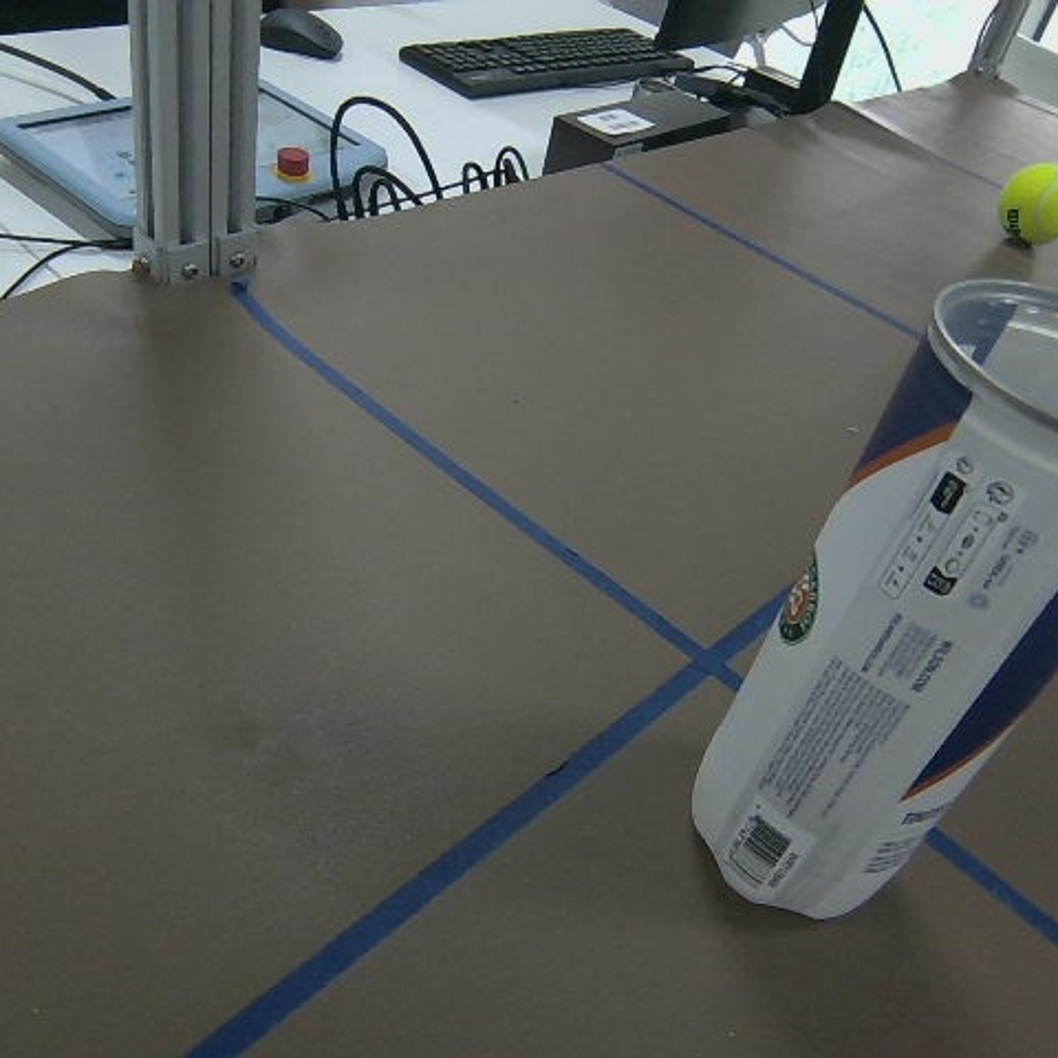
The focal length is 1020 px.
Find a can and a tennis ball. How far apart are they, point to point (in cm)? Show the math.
Can: at (1026, 472), depth: about 23.1 cm
Tennis ball: at (1041, 199), depth: about 86.6 cm
Offset in the image plane: about 43.9 cm
Depth offset = 86.6 - 23.1 = 63.5 cm
Straight-line distance = sqrt(offset in the image plane^2 + depth offset^2) = sqrt(43.9^2 + 63.5^2) = 77.2 cm
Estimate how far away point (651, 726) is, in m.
0.415
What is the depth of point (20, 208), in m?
0.835
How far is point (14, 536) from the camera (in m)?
0.430
